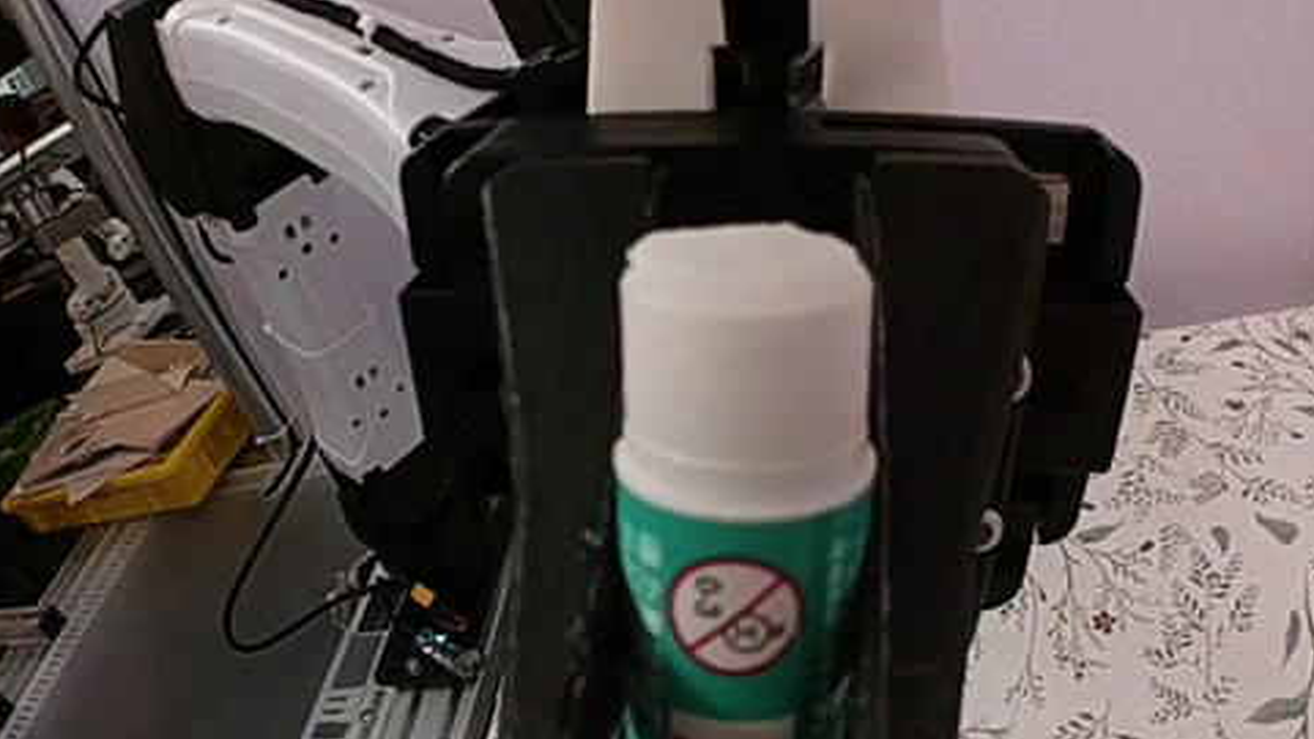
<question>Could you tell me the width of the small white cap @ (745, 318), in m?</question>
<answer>Probably around 0.016m.</answer>
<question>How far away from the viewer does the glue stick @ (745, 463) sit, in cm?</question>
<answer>Roughly 6.1cm from the viewpoint.</answer>
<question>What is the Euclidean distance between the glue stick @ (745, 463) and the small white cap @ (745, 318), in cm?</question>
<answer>About 1.0cm apart.</answer>
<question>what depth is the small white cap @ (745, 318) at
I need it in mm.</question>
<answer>About 58mm from the camera.</answer>
